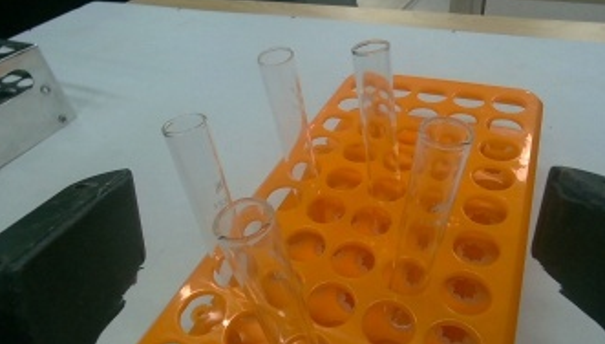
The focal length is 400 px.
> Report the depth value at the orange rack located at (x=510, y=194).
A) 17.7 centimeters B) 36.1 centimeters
A
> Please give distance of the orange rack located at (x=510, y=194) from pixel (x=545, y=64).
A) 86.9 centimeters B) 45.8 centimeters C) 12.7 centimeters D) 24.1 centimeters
D
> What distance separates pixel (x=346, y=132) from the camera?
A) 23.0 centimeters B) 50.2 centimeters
A
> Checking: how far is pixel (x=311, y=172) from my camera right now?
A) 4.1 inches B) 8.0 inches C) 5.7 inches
B
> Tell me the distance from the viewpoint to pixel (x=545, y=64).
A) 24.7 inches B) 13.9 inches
B
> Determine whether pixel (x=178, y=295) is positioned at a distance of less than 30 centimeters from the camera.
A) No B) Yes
B
